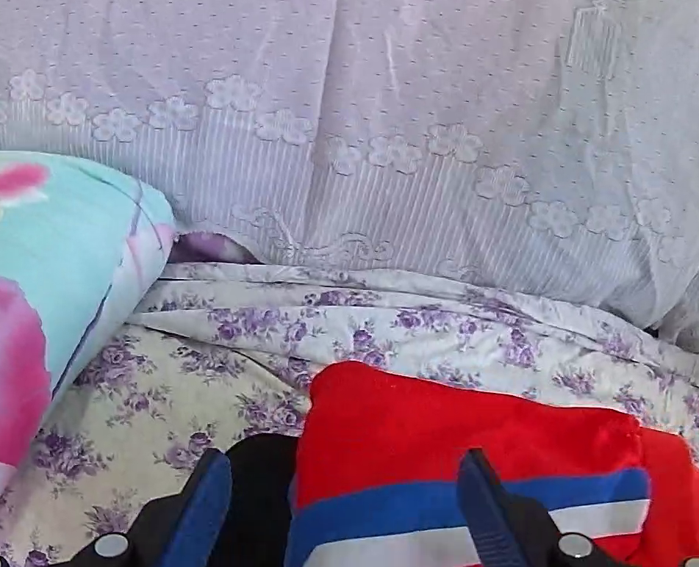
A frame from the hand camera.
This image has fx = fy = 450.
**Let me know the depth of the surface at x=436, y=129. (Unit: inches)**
Approximately 16.5 in.

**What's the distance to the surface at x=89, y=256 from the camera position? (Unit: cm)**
I'd say 30.3 cm.

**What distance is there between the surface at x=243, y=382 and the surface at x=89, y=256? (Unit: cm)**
Estimated: 16.9 cm.

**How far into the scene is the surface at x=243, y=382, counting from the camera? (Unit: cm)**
Looks like 37.7 cm.

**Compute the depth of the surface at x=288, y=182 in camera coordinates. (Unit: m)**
The depth is 0.446 m.

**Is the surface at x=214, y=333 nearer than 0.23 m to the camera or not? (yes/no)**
No

